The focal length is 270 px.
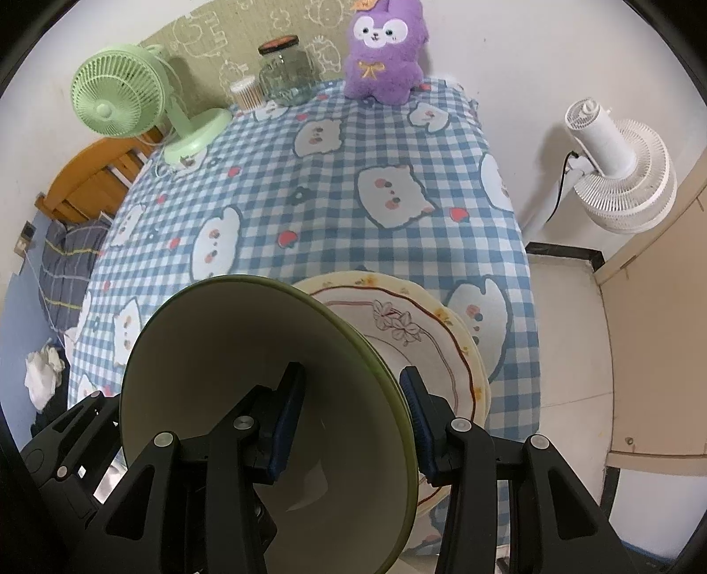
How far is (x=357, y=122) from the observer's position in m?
0.354

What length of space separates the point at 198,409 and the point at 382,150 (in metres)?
0.357

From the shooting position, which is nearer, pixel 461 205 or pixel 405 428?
pixel 405 428

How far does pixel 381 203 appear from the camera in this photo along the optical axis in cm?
29.5

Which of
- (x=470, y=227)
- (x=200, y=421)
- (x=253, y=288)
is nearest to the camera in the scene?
(x=253, y=288)

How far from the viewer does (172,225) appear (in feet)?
1.132

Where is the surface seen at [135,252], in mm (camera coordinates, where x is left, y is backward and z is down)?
(361, -344, -85)

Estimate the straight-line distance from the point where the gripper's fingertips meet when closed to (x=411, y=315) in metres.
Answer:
0.083

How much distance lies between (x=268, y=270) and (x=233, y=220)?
103 millimetres

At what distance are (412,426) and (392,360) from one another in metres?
0.128

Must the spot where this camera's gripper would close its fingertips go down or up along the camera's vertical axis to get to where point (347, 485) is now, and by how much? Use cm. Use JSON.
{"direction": "down", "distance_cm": 4.7}

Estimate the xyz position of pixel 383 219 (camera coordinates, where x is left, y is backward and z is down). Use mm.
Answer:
(-35, -286, -91)

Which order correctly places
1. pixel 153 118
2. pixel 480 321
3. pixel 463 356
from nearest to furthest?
pixel 463 356 → pixel 480 321 → pixel 153 118

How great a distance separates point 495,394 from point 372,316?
0.134 meters

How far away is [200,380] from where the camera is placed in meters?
0.119

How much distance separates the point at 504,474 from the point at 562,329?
117.6 cm

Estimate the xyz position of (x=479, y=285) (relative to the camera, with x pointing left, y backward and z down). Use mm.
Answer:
(-126, -246, -18)

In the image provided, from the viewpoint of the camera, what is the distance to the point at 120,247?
1.176 ft

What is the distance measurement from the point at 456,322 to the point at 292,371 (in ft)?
0.444

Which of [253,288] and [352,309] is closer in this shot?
[253,288]

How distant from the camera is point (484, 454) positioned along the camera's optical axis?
0.061 metres

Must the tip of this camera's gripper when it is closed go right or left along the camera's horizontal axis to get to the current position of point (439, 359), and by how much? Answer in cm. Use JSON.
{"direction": "right", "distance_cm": 6.1}

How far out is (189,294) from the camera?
95 millimetres

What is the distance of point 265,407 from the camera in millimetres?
87

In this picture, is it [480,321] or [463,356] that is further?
[480,321]

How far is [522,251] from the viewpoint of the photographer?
25.4 cm

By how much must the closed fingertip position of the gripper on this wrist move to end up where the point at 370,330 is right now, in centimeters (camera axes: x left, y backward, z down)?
(-1.4, -8.4, -1.5)
